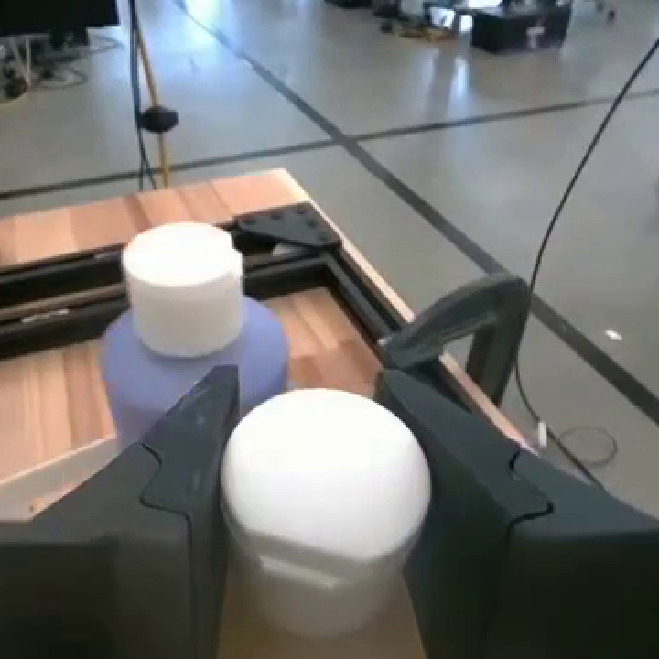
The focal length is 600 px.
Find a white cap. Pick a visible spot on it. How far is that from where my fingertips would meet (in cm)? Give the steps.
Where the fingertips would meet: pixel (320, 432), depth ≈ 10.9 cm
White cap: pixel (180, 259), depth ≈ 13.6 cm
Ahead = object depth − fingertip depth = 13.6 − 10.9 = 2.7 cm
Right of the fingertips ≈ -2.9 cm
Down from the fingertips ≈ -3.5 cm
Straight-line distance = √(ahead² + right² + down²) = √(2.7² + (-2.9)² + (-3.5)²) = 5.3 cm
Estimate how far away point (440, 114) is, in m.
2.968
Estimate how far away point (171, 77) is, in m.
3.521
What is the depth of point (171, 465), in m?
0.070
